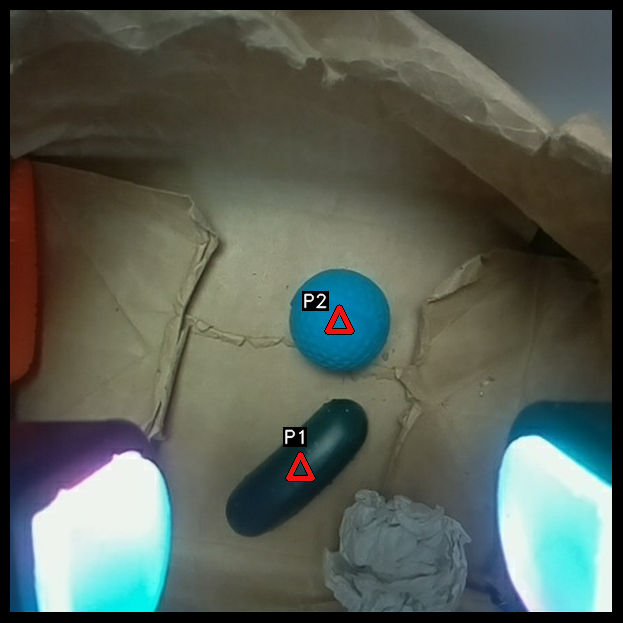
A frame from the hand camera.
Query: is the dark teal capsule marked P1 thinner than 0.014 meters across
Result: Nope.
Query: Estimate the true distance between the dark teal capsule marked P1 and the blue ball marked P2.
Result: Around 0.066 meters.
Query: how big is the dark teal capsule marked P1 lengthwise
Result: Around 0.076 meters.
